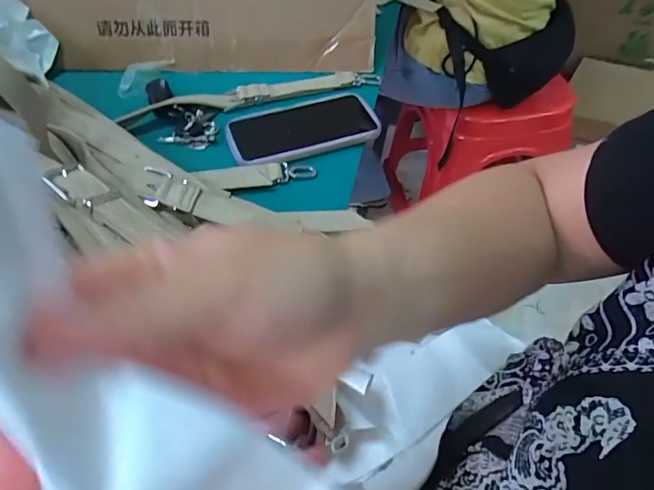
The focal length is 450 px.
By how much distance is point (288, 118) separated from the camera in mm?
533

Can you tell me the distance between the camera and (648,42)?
1.162 m

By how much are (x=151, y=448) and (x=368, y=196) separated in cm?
113.5

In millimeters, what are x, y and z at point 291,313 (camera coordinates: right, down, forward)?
(-11, 22, 141)

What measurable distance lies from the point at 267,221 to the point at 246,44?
34.6 centimetres

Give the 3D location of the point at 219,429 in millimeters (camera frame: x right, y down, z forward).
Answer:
(-28, 48, 116)

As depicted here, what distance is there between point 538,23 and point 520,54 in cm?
6.8

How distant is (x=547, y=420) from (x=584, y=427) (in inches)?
0.98

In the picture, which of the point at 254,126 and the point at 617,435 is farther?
the point at 254,126

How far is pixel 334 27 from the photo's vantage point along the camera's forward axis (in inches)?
24.26

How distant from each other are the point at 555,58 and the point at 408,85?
28.7 cm

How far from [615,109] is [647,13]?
24.1cm

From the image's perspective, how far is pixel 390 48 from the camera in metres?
0.850

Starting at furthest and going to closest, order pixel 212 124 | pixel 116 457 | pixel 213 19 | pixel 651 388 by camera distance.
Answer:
pixel 213 19 > pixel 212 124 > pixel 651 388 > pixel 116 457

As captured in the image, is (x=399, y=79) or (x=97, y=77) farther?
(x=399, y=79)

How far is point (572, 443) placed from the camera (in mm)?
213

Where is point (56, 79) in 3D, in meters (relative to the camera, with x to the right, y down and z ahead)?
(-0.371, -0.228, 0.612)

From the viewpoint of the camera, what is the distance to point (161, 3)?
58.2 centimetres

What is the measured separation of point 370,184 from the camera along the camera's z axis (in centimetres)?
118.1

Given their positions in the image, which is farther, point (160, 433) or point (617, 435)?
point (617, 435)

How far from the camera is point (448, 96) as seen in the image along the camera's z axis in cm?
92.6

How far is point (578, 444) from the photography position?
0.210 meters

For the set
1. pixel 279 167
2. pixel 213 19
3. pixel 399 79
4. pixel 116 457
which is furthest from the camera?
pixel 399 79
